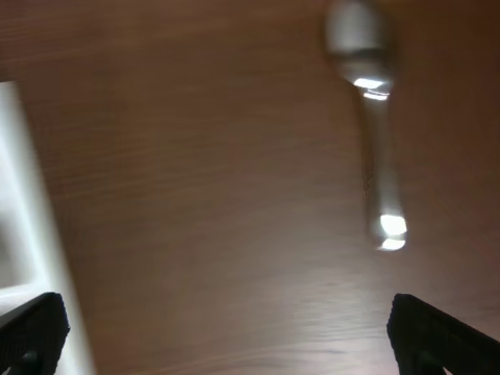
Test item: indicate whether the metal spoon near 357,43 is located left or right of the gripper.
right
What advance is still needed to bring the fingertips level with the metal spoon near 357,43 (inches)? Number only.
7.6
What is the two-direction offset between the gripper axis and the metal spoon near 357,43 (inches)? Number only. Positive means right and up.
[3.7, 2.5]
